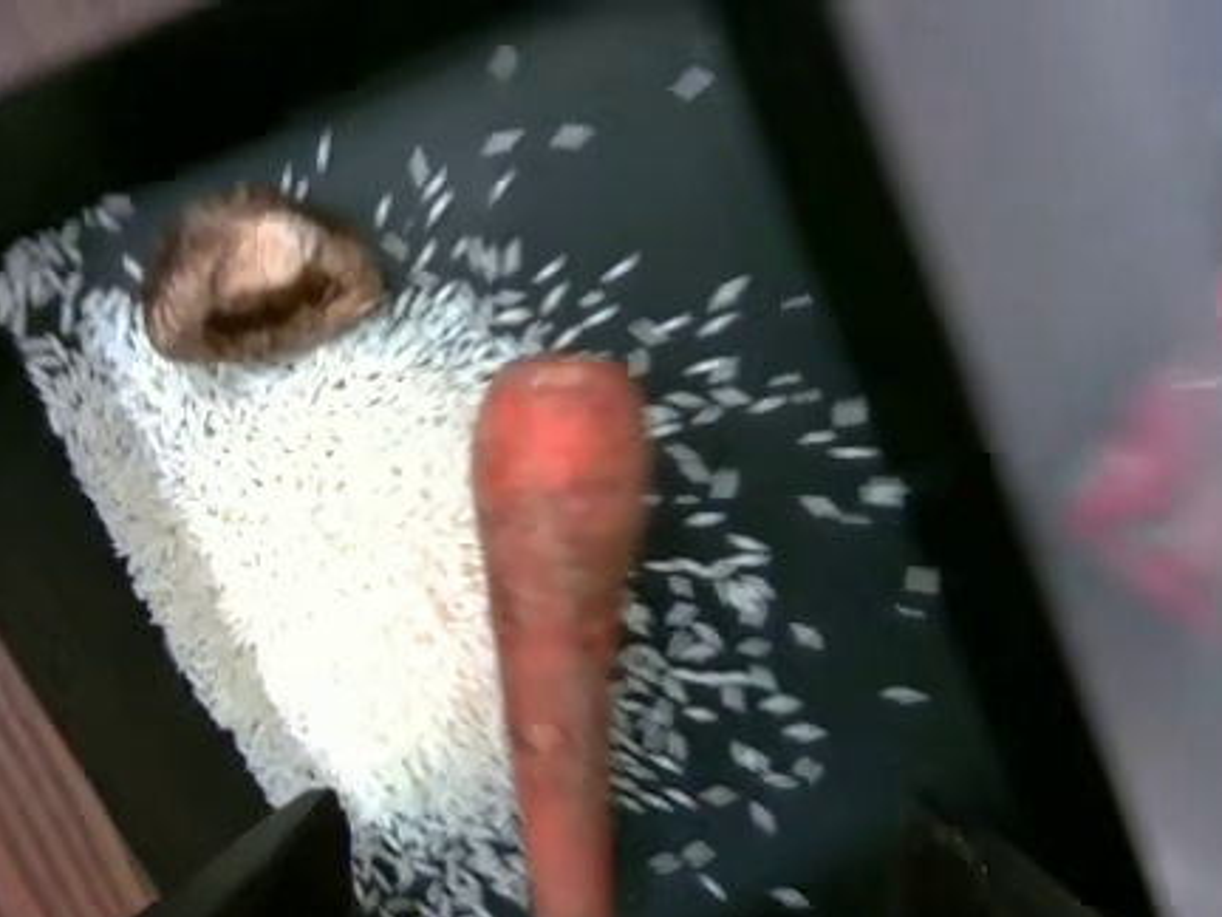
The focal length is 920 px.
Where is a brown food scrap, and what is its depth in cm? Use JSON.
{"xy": [267, 281], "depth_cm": 16.7}
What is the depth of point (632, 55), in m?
0.197
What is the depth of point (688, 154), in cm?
20.1
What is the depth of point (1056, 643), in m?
0.191
